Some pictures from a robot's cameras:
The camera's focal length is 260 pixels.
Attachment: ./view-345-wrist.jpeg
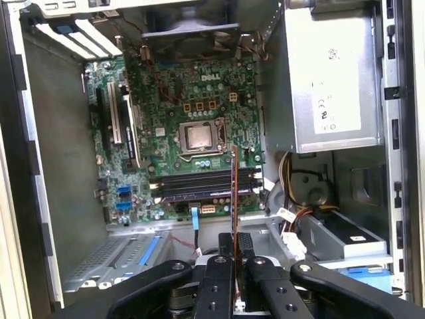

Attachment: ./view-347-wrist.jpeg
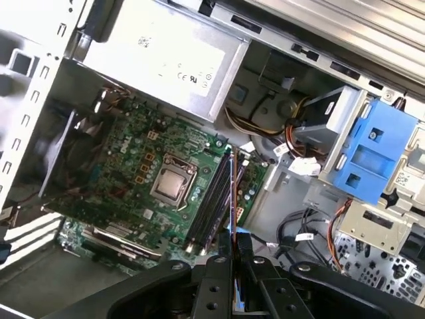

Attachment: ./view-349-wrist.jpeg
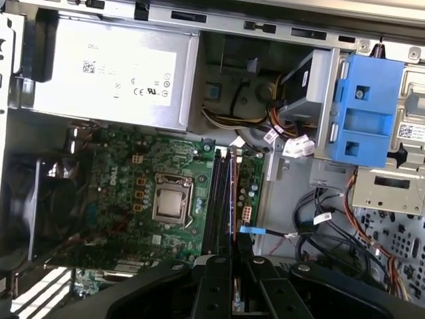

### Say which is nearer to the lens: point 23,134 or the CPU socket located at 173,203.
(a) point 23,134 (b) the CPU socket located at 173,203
a

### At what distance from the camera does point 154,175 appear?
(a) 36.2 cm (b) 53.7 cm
a

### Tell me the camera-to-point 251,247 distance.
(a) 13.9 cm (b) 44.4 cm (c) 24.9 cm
a

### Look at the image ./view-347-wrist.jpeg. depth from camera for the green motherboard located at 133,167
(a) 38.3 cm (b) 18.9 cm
a

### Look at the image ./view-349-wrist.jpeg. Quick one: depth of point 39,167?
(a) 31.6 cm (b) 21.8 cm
b

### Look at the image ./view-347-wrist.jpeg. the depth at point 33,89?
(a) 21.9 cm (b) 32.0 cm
a

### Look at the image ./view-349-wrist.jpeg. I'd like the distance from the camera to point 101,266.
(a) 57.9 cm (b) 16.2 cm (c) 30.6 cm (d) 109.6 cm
c

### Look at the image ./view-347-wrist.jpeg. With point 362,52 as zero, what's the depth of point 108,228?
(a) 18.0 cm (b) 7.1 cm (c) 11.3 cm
c

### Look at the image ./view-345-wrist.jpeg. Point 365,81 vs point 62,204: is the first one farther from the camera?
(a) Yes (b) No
b

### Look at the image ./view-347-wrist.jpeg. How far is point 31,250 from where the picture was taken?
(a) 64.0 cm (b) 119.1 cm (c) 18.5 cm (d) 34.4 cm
d

